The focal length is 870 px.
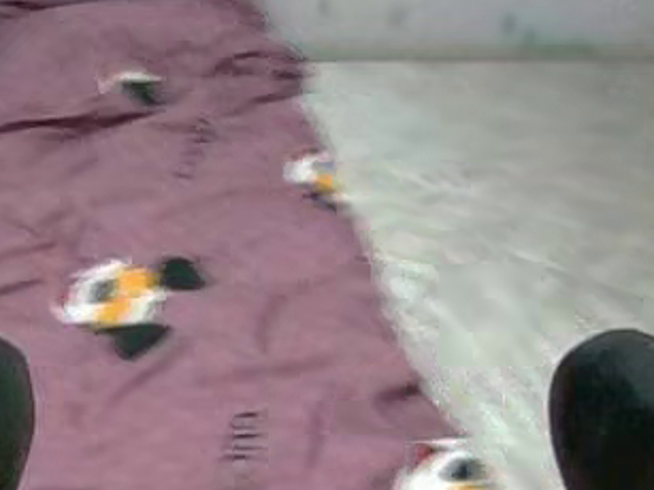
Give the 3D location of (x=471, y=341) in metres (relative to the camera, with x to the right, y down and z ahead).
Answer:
(0.124, 0.085, 0.759)

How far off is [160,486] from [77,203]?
39.9cm

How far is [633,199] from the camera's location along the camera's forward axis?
3.400ft

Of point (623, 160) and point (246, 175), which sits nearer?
point (246, 175)

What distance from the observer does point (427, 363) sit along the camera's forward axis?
726mm

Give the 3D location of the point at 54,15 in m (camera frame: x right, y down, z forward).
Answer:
(-0.369, -0.308, 1.164)

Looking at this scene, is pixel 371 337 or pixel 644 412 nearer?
pixel 644 412

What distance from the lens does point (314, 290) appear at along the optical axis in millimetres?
773

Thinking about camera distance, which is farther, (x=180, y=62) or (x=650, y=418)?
(x=180, y=62)

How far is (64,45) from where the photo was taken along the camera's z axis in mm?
1114

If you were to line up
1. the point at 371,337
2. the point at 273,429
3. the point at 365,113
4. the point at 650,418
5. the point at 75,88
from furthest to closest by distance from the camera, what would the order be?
the point at 365,113 → the point at 75,88 → the point at 371,337 → the point at 273,429 → the point at 650,418

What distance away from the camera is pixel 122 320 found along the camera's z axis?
2.342ft

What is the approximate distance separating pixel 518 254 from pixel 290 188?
0.246 metres

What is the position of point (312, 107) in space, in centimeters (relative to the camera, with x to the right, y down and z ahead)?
(-2.4, -18.9, 122.6)

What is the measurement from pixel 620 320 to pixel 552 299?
6.2cm

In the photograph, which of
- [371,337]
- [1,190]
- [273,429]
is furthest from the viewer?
[1,190]

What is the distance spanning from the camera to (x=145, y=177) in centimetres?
92.8

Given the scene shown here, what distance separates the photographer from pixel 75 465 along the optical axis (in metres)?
0.562

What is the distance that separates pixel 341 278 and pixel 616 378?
2.317 feet

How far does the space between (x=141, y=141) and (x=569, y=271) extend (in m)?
0.488

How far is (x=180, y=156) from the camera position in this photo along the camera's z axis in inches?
38.37

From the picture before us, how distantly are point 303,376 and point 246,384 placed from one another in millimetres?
45

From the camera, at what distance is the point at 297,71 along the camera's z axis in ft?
4.005
